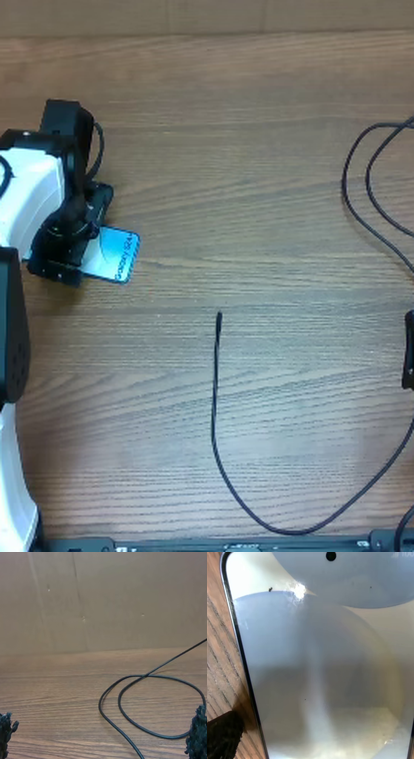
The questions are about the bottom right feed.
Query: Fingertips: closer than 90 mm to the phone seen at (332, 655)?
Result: yes
